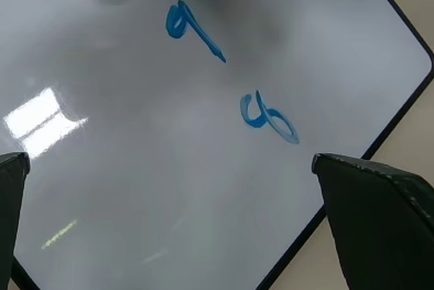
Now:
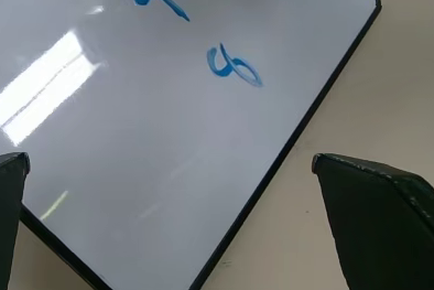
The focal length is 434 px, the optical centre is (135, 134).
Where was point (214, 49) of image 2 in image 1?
[249, 95]
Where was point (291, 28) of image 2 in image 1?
[336, 82]
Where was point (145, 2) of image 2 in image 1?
[179, 35]
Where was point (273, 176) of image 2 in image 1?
[301, 249]
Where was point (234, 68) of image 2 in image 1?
[268, 120]
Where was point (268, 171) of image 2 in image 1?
[296, 242]
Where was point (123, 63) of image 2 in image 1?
[146, 99]
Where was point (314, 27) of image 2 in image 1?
[361, 84]
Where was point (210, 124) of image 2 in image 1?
[236, 179]
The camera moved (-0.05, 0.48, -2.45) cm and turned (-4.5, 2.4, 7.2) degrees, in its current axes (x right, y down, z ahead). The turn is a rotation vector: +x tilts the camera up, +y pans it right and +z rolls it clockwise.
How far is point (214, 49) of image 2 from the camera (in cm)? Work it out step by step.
In image 1: (249, 95)
Lens distortion: small
Without the rotation = (249, 95) rotated by (4.5, -2.4, -7.2) degrees = (223, 48)
Shift in x = 223 - 214 = 9 px, too small to triangulate
Depth by eye ≈ 22.3 cm
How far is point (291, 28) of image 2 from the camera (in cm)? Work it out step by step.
In image 1: (336, 82)
Lens distortion: small
Without the rotation = (336, 82) rotated by (4.5, -2.4, -7.2) degrees = (307, 25)
Shift in x = 307 - 291 = 16 px
Pixels from centre = 307 - 135 = 172 px
Depth = (focal length · move right - pixels from centre · move ahead) / shift = (434 · (-0.05) - 172 · (-2.45)) / 16 = (-21.7 - (-421.4)) / 16 = 399.7 / 16 = 25.0 cm
